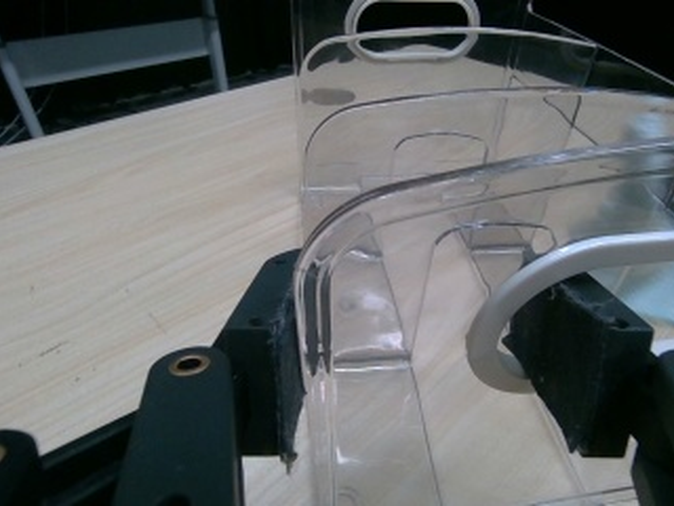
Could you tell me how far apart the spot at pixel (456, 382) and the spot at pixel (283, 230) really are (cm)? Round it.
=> 15
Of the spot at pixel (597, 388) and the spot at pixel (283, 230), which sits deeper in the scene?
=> spot at pixel (283, 230)
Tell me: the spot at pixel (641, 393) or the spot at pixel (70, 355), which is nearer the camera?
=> spot at pixel (641, 393)
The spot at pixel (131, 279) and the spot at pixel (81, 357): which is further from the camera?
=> spot at pixel (131, 279)
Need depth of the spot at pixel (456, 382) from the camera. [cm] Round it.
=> 21
